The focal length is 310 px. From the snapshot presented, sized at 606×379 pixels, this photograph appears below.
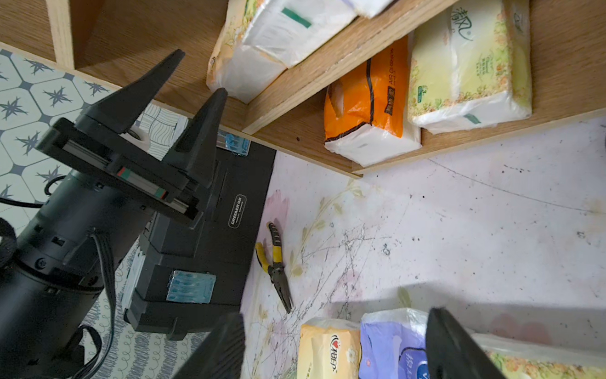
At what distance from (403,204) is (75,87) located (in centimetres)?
82.1

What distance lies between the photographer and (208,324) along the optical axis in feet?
1.969

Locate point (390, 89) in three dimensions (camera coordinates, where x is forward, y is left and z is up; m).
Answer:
(0.284, -0.086, 0.091)

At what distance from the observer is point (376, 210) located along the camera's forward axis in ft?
1.233

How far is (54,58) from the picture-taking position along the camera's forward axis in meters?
0.250

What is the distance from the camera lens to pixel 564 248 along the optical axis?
0.206 meters

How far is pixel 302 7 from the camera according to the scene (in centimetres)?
17.4

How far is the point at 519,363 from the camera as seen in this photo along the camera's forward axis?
18.0 cm

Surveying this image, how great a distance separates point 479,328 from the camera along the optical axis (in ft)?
0.811

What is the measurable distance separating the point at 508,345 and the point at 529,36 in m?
0.212

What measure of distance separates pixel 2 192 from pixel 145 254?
0.336 m

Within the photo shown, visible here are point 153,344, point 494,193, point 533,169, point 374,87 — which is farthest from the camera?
point 153,344

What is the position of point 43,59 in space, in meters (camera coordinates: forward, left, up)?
(0.249, 0.199, 0.095)

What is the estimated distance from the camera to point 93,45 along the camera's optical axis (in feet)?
0.867

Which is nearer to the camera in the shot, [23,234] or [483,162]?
[23,234]

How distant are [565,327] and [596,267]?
0.139 ft

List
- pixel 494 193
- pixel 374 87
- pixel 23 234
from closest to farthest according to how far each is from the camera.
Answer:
pixel 23 234
pixel 494 193
pixel 374 87

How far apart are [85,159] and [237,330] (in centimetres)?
15.4

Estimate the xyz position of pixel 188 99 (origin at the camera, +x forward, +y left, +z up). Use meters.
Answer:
(0.300, 0.108, 0.082)

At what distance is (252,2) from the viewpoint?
0.195 meters

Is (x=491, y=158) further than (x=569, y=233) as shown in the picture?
Yes

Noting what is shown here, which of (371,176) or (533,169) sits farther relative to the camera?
(371,176)

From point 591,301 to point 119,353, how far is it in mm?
775
